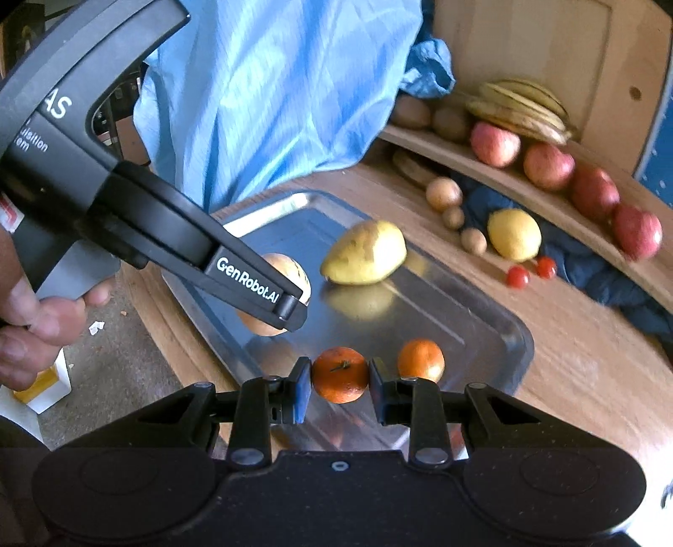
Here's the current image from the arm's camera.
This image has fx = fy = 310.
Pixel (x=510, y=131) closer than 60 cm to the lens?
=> yes
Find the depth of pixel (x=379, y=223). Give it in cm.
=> about 24.8 cm
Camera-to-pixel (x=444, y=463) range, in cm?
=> about 5.4 cm
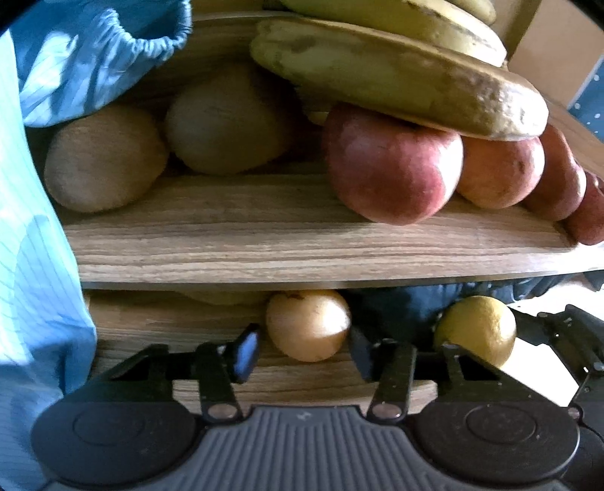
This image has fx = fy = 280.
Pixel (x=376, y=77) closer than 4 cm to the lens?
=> no
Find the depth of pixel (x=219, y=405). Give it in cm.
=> about 6.1 cm
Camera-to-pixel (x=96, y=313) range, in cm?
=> about 15.0 cm
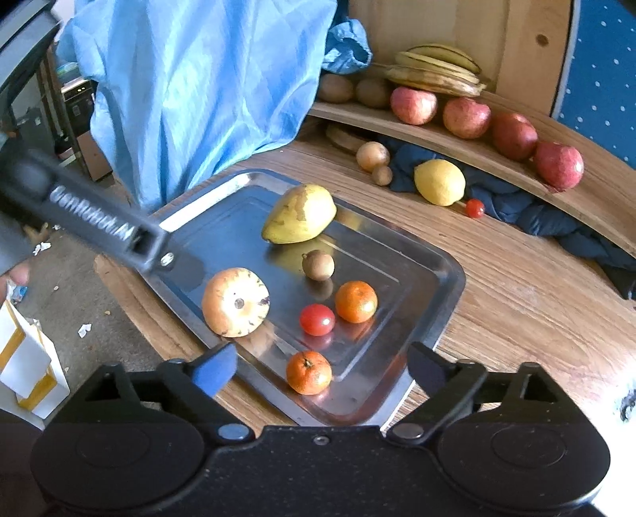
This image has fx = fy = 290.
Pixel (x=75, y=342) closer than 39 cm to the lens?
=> no
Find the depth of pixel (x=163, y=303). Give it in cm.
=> about 23.7 cm
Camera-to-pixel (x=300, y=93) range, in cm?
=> about 37.6 cm
